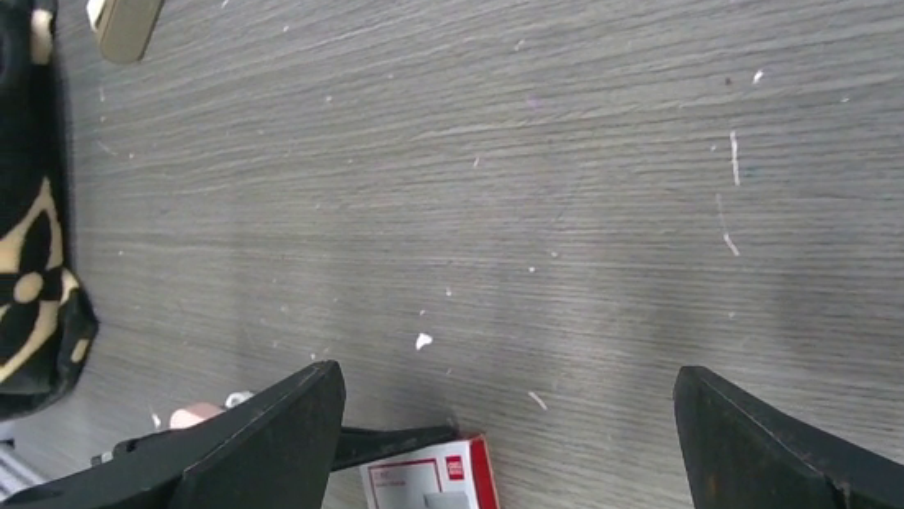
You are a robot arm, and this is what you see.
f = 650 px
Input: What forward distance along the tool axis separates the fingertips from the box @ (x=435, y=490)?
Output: About 0.030 meters along the axis.
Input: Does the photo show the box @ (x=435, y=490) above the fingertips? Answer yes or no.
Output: No.
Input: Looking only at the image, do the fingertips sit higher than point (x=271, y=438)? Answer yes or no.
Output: Yes.
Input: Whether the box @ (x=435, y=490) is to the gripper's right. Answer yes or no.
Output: no
